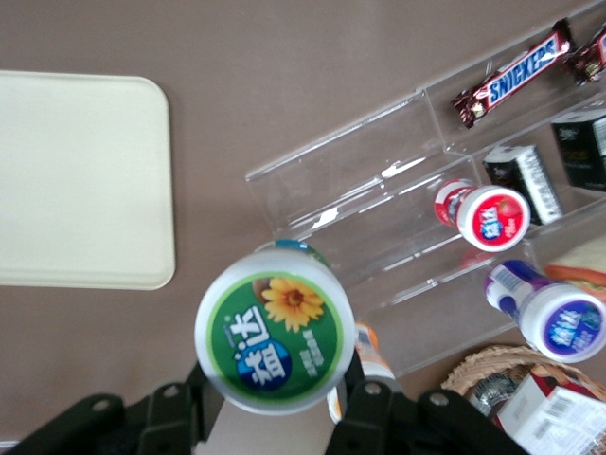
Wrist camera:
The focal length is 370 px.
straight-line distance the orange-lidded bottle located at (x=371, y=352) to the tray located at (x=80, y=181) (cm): 40.9
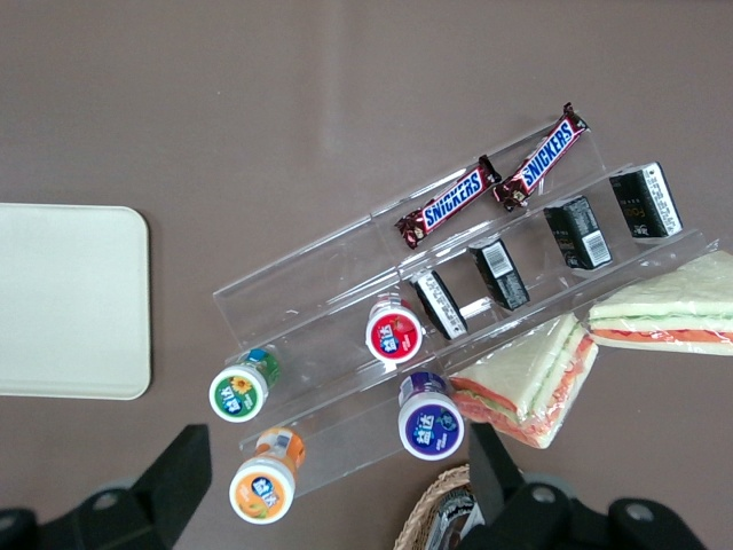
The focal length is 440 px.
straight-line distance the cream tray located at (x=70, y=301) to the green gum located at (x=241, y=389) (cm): 34.0
